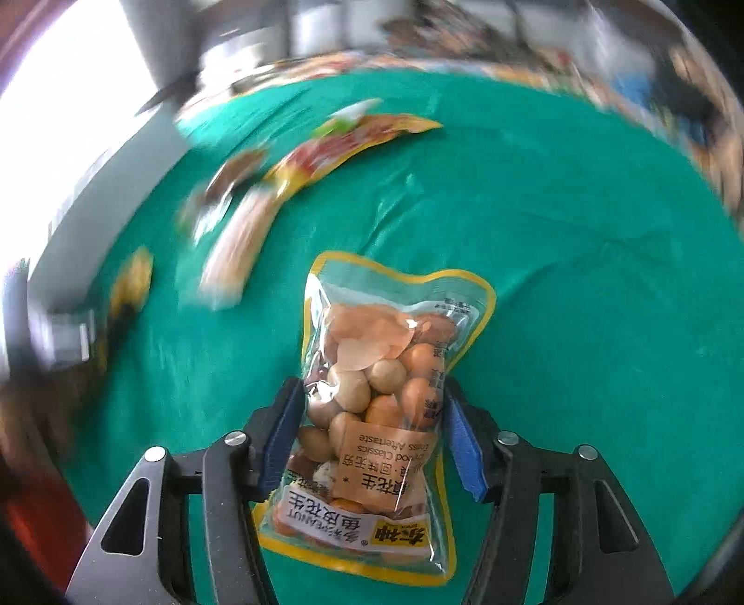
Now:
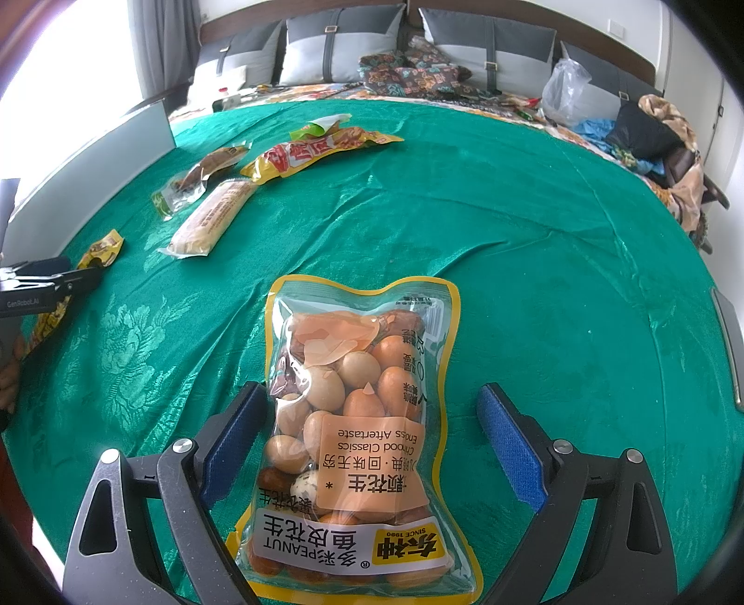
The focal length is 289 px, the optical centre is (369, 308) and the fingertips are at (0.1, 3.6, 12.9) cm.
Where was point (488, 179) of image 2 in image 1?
[537, 173]
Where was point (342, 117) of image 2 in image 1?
[369, 103]
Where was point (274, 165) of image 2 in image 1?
[300, 171]
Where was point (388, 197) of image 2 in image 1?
[431, 205]
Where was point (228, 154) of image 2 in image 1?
[249, 159]
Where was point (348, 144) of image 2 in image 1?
[379, 137]
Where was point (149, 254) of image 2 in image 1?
[181, 286]
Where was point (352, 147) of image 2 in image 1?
[385, 140]
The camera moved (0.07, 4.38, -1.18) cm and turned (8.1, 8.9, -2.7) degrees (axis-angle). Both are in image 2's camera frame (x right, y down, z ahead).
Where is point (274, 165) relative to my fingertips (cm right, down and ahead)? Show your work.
In image 1: (300, 171)
Lens distortion: too large to triangulate
Depth ≈ 22.6 cm
Right of the camera ≈ -8.5 cm
Down from the camera ≈ -12.8 cm
From the fingertips = (right, down, depth) - fingertips = (-8.5, -12.8, 22.6) - (0.1, 3.6, 12.9) = (-8.6, -16.4, 9.7) cm
Would the fingertips close on that exact spot? no
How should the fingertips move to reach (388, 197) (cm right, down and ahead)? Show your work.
In image 1: (431, 205)
Lens distortion: small
Without the rotation = (431, 205) rotated by (-8.1, -8.9, 2.7) degrees = (387, 253)
Parallax in y = 253 - 197 = 56 px
Pixels from centre = 253 - 308 = -55 px
Depth = (focal length · move down - pixels from centre · move ahead) / parallax = (289 · 4.38 - (-55) · (-1.18)) / 56 = (1265.82 - 64.9) / 56 = 1200.92 / 56 = 21.4 cm
Right of the camera ≈ 1.5 cm
Down from the camera ≈ -8.7 cm
From the fingertips = (right, down, depth) - fingertips = (1.5, -8.7, 21.4) - (0.1, 3.6, 12.9) = (1.4, -12.3, 8.5) cm
Would the fingertips close on that exact spot? no
